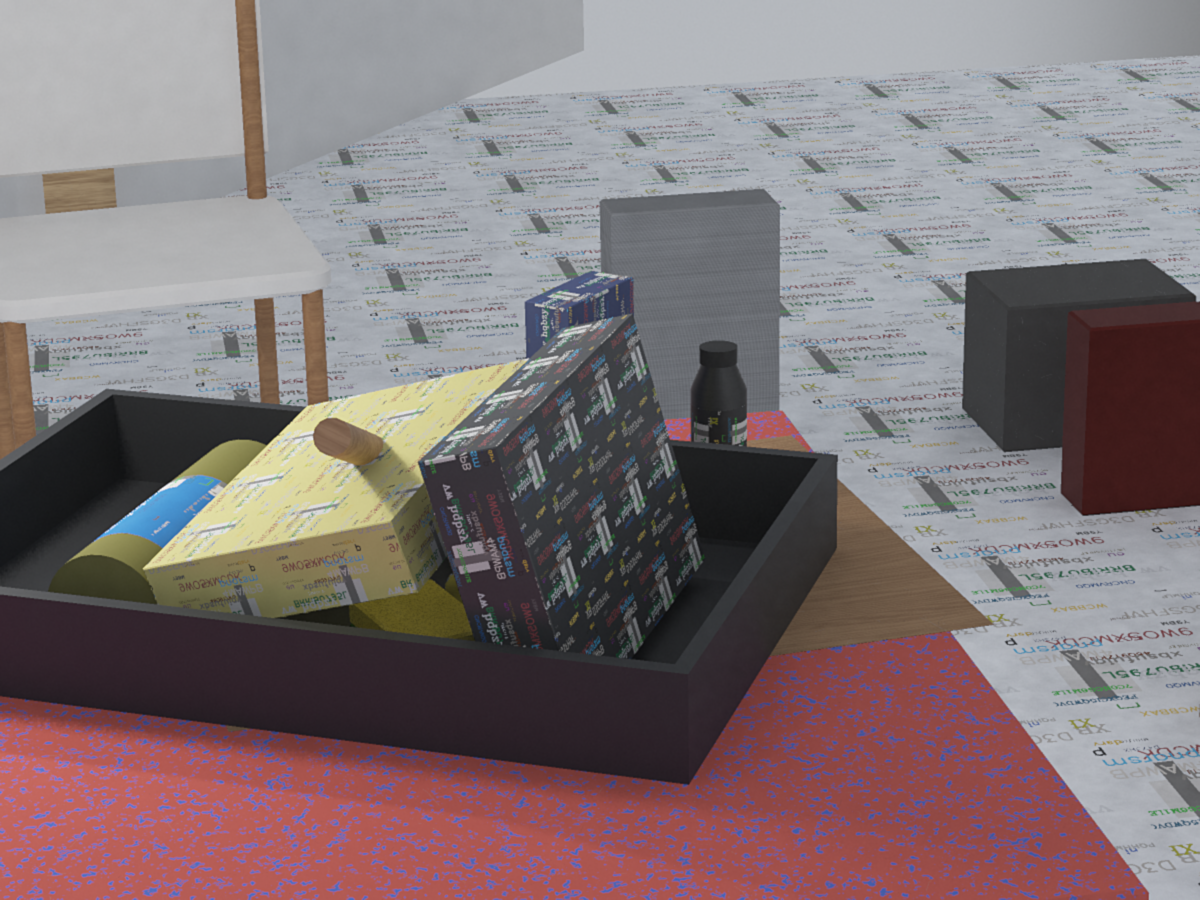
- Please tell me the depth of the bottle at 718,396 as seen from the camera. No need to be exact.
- 2.1 metres
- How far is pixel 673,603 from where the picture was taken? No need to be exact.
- 2.0 metres
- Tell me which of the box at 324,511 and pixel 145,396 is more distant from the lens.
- pixel 145,396
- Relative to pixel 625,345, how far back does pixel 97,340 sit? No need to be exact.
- 2.9 metres
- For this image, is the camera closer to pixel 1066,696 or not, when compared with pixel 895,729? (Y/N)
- N
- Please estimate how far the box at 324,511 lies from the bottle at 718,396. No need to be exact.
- 0.4 metres
